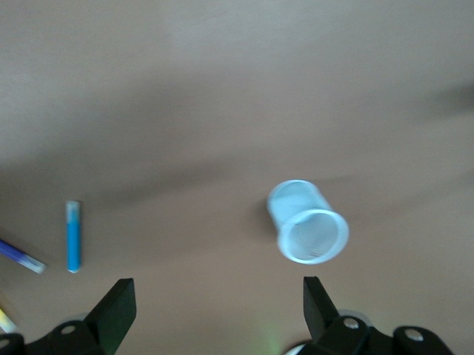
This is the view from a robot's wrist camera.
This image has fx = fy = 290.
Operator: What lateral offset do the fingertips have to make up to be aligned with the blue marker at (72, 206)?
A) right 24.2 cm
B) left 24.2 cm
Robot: B)
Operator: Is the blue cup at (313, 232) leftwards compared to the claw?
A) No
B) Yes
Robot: A)
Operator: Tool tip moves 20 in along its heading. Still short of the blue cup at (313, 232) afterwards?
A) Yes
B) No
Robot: B)
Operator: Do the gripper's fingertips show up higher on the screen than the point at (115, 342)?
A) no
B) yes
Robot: B)
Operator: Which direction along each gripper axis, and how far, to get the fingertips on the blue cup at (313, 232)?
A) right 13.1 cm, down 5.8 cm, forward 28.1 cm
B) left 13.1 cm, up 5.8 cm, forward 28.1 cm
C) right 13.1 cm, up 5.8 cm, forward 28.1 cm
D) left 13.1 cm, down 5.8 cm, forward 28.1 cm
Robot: A)
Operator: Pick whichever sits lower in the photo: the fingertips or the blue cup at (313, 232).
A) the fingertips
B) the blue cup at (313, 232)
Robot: A)
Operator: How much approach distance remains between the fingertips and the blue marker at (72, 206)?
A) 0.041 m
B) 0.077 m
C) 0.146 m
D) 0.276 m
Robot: D)
